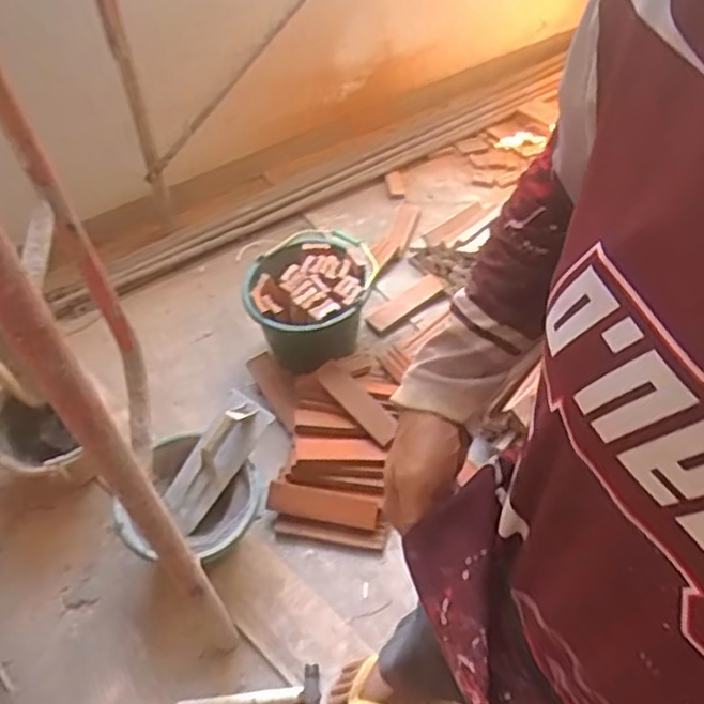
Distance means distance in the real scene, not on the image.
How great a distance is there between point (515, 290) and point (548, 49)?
2.288 metres

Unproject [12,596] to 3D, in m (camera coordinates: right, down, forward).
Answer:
(-0.659, 0.474, 1.384)

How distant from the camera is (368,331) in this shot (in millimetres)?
1806

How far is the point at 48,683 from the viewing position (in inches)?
51.69

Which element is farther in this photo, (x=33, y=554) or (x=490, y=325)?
(x=33, y=554)

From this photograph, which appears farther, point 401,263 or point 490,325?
point 401,263

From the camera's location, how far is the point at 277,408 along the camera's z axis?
1657 mm

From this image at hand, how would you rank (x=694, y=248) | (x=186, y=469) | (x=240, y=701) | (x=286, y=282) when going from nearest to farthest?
(x=694, y=248) → (x=240, y=701) → (x=186, y=469) → (x=286, y=282)

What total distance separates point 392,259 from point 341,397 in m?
0.528

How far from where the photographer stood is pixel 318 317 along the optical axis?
1558 millimetres

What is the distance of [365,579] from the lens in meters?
1.419

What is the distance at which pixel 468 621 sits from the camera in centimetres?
45.7

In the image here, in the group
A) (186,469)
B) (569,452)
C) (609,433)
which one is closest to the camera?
(609,433)

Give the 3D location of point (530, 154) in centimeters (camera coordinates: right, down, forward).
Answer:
(56.1, -62.1, 224.5)

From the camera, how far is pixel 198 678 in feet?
4.260

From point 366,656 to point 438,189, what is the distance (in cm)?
137.7

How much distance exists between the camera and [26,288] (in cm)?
57.5

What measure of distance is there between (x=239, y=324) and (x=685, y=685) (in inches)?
64.06

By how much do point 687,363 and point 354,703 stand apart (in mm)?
1181

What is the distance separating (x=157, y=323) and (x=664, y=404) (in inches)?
67.14

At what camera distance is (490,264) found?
0.512 meters

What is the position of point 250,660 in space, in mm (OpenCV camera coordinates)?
(-187, 569, 1316)

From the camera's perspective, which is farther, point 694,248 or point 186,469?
point 186,469
